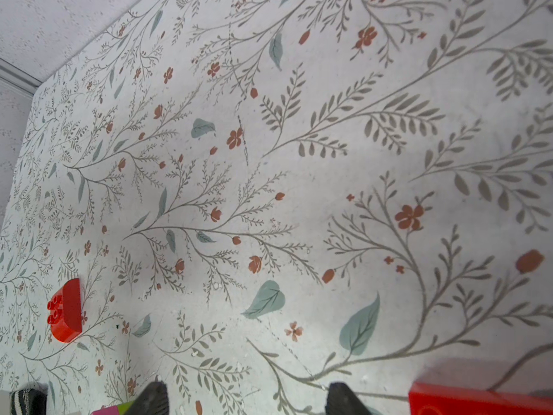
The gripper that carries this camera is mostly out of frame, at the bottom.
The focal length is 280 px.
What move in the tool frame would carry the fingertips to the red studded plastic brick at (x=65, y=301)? Left by 21.0 cm / down by 11.3 cm / forward by 19.4 cm.
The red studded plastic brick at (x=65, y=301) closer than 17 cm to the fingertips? No.
